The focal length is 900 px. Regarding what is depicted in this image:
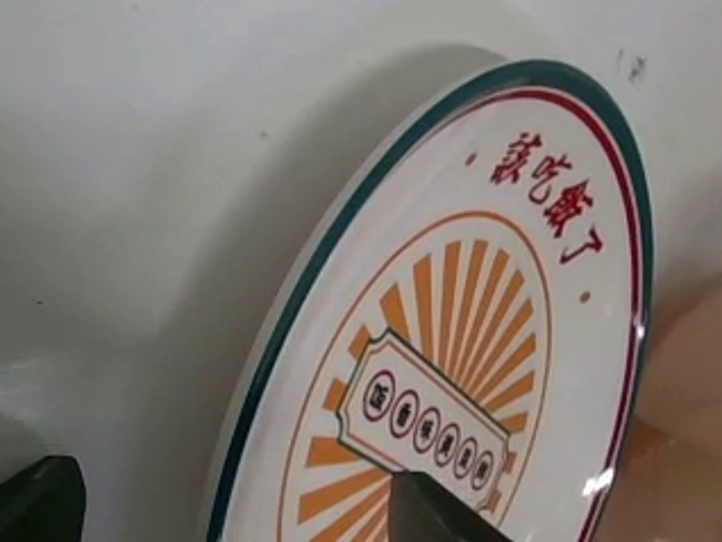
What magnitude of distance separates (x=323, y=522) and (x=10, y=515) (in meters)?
0.106

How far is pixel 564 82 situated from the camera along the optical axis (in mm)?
211

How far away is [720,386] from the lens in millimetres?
314

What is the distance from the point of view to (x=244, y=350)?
0.173 m

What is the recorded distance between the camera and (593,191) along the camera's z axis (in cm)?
25.7

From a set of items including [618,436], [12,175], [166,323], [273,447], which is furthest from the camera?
[618,436]

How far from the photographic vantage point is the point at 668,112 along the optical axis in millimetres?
334

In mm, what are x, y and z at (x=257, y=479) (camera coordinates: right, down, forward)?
(-21, 43, 182)

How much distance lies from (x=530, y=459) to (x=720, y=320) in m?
0.096

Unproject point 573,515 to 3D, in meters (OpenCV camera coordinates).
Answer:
(0.071, 0.082, 0.300)

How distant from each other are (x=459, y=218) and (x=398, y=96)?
0.037m

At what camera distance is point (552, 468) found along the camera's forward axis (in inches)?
11.68

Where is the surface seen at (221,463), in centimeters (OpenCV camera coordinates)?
(-2.3, 3.2, 14.6)

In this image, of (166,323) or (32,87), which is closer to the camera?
(32,87)

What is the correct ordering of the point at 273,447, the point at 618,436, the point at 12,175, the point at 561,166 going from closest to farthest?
the point at 12,175 → the point at 273,447 → the point at 561,166 → the point at 618,436

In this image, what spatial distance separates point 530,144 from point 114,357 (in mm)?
122

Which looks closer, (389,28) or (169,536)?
(169,536)

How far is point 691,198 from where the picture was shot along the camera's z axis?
37.6 centimetres

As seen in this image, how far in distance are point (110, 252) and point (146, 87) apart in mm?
27

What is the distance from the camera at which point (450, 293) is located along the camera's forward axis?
0.228 meters

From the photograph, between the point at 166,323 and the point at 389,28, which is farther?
the point at 389,28

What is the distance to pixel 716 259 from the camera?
0.423 meters

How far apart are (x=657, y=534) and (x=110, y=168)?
0.256 meters
